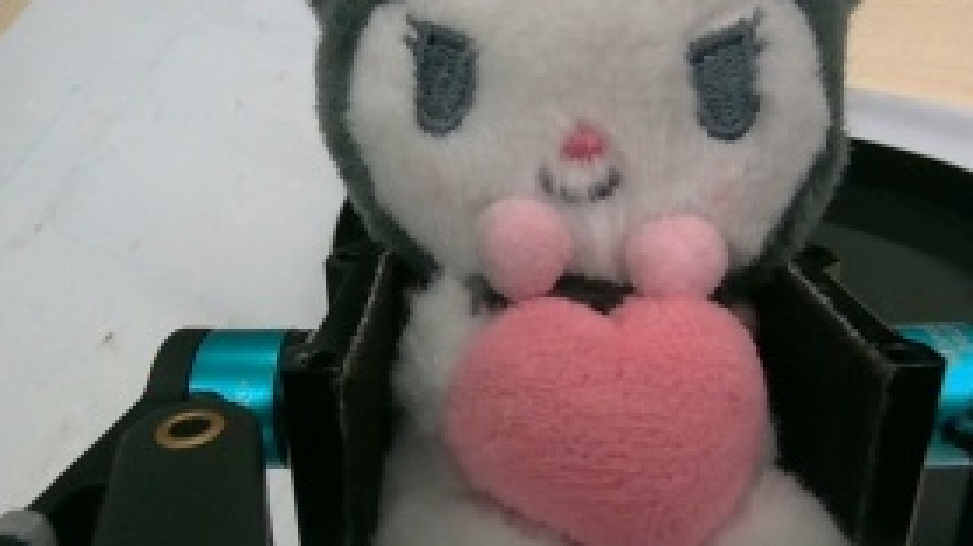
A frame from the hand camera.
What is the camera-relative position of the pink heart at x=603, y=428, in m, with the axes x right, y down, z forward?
(0.010, 0.015, 0.068)

